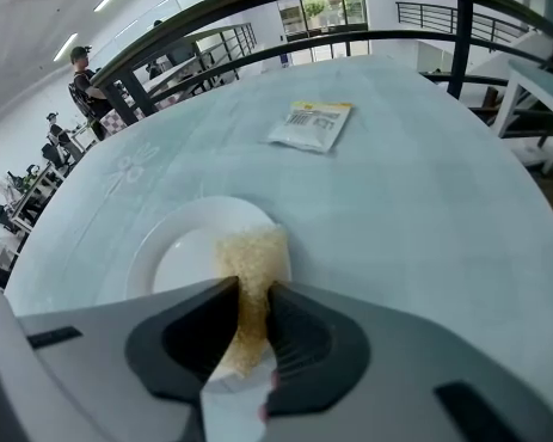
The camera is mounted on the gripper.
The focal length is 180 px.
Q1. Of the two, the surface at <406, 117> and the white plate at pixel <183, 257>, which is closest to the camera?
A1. The closer one is the white plate at pixel <183, 257>.

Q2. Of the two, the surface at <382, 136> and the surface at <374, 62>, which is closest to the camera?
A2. The closer one is the surface at <382, 136>.

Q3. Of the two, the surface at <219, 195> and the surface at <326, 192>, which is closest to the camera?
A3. The closer one is the surface at <326, 192>.

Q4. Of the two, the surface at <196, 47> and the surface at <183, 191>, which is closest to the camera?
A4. The closer one is the surface at <183, 191>.

